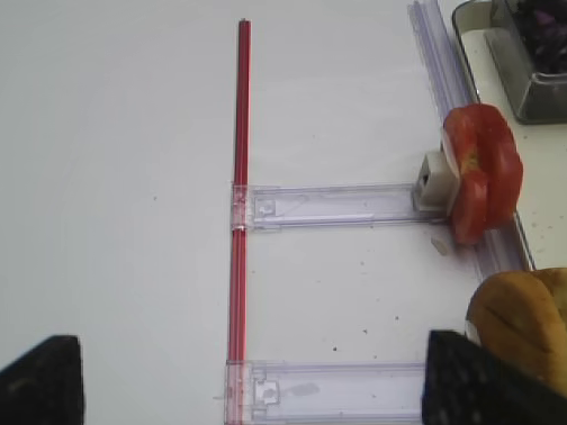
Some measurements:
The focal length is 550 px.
Operator: Give me the side offset to the bun halves located at (548, 332), measured from the fingertips. I need it in inches.
Robot: Right: 5.2 in
Operator: What is the remaining forward travel for the fingers to reach the bun halves located at (548, 332)? I need it in inches.
Robot: 4.4 in
